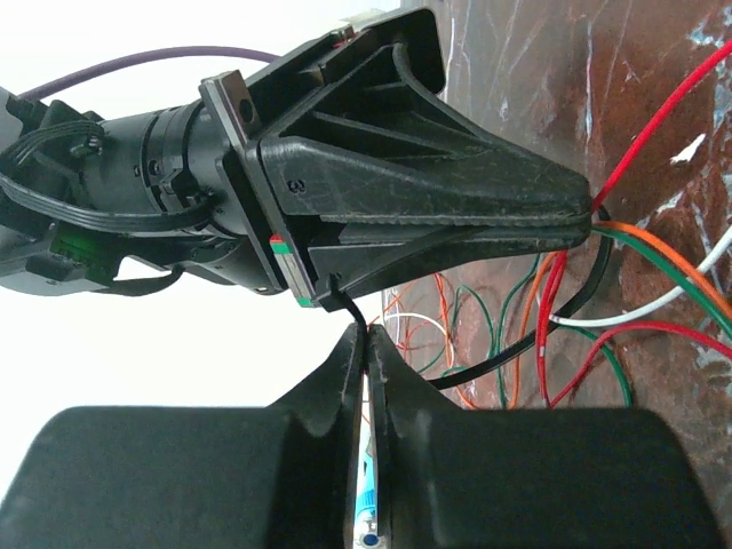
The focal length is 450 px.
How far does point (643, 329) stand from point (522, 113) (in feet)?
0.403

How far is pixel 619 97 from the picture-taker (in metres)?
0.137

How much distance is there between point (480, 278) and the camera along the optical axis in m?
0.249

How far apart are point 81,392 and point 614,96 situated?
2.259 ft

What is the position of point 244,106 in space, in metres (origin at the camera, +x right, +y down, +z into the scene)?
(-0.034, -0.047, 0.124)

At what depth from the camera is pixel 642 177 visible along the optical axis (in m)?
0.125

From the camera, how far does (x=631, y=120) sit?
130 millimetres

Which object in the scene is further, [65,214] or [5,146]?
[5,146]

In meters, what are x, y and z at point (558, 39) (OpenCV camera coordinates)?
(0.075, -0.093, 0.175)

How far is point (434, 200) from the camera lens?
0.109m

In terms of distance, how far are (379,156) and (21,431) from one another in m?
0.700

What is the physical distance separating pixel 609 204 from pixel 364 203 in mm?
80

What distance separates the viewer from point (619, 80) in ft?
0.450

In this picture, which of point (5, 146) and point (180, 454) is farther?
point (5, 146)

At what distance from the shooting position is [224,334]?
2.037 ft

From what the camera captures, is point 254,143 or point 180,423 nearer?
point 180,423

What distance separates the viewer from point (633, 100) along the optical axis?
130 millimetres
